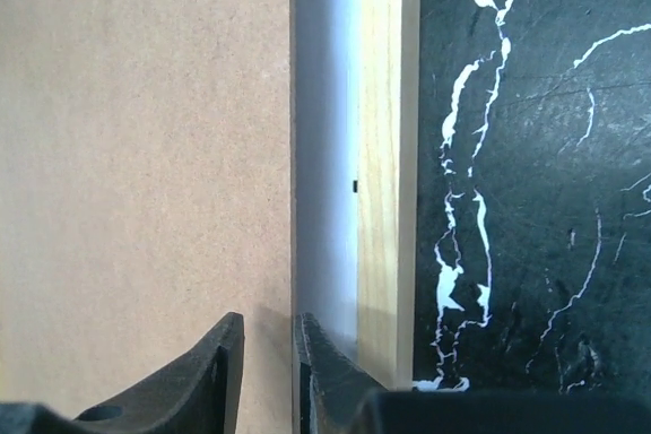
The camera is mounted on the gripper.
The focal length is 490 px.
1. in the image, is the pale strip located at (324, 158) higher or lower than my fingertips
The pale strip located at (324, 158) is higher in the image.
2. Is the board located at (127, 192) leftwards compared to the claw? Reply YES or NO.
YES
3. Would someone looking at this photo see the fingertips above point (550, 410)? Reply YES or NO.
YES.
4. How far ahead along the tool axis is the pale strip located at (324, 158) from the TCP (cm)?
To be level with the pale strip located at (324, 158), the gripper must still advance 6.7 centimetres.
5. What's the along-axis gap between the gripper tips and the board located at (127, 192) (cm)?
Only counting the approach direction, the board located at (127, 192) is forward of the fingertip plane by 10.6 centimetres.
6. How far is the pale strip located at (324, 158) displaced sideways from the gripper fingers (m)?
To be in line with the pale strip located at (324, 158), the fingertips should slide 0.022 metres right.
